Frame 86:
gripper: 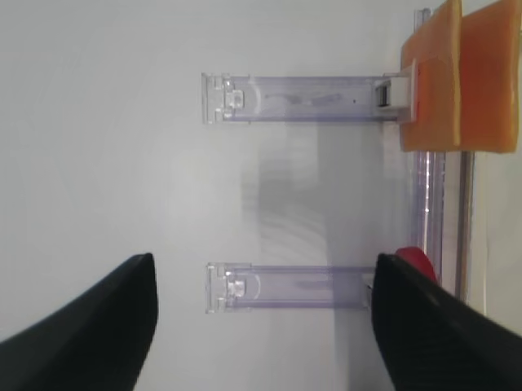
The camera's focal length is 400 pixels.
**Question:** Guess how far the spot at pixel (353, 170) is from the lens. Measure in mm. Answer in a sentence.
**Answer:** The camera sees the spot at pixel (353, 170) at a depth of 320 millimeters.

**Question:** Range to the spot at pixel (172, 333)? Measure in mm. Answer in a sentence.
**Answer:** The camera is separated from the spot at pixel (172, 333) by 332 millimeters.

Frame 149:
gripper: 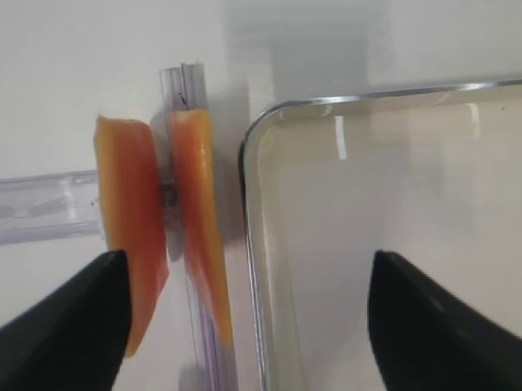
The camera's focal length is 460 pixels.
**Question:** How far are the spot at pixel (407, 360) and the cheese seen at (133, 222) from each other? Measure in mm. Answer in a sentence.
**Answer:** Measured in 3D, the distance from the spot at pixel (407, 360) to the cheese seen at (133, 222) is 107 millimeters.

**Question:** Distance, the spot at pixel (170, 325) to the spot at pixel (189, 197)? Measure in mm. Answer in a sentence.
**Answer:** From the spot at pixel (170, 325) to the spot at pixel (189, 197) it is 120 millimeters.

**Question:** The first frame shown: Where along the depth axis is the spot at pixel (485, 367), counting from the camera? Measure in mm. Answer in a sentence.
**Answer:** Seen from the camera, the spot at pixel (485, 367) lies at a depth of 64 millimeters.

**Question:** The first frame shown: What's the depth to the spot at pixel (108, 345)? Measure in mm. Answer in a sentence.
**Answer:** From where the picture was taken, the spot at pixel (108, 345) is about 88 millimeters away.

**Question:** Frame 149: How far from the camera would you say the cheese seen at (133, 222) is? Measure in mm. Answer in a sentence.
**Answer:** Relative to the camera, the cheese seen at (133, 222) sits at a depth of 171 millimeters.

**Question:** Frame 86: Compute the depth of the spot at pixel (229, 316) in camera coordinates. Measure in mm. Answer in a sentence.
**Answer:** The scene depth at the spot at pixel (229, 316) is 330 millimeters.

